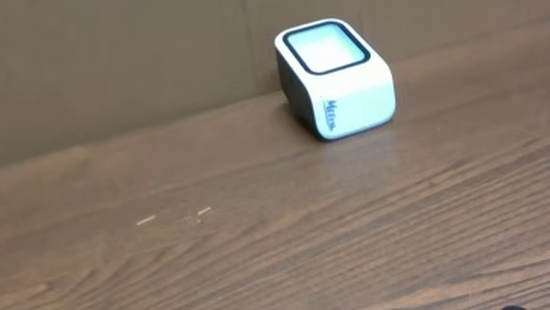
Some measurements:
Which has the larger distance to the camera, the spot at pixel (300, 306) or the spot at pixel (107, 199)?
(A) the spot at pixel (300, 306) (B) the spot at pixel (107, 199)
B
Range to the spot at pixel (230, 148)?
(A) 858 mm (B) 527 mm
B
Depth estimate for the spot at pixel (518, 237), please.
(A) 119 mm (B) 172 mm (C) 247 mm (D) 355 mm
D
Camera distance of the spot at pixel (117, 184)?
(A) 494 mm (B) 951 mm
A
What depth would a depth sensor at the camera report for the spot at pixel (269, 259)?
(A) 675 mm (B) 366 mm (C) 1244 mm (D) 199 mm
B
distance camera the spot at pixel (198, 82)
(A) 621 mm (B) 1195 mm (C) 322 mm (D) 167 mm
A
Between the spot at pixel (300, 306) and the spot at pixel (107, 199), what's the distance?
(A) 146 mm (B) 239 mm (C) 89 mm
B
